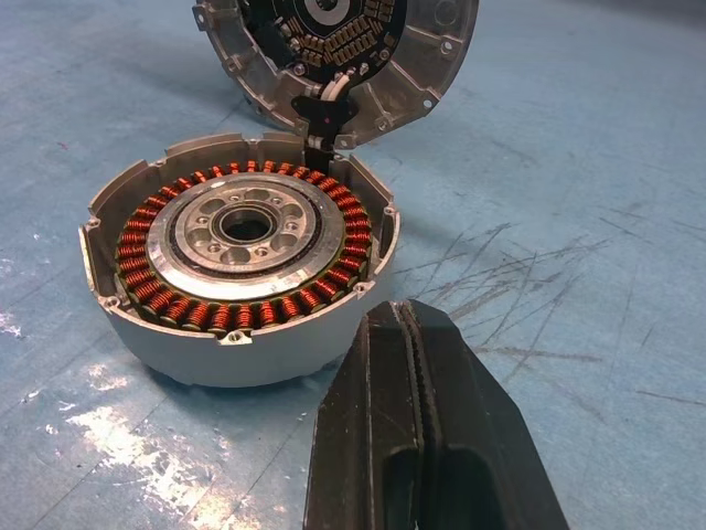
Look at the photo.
pixel 228,317 z distance from camera (millimetres): 117
pixel 618,432 observed depth (millimetres): 128
d_depth(pixel 159,19, pixel 607,181) (millimetres): 117
distance camera to pixel 356,124 (millimetres): 154
pixel 166,465 distance from lens (millimetres): 116
pixel 634,331 depth value (millimetres): 153
line length pixel 607,181 to pixel 634,331 (millimetres): 93
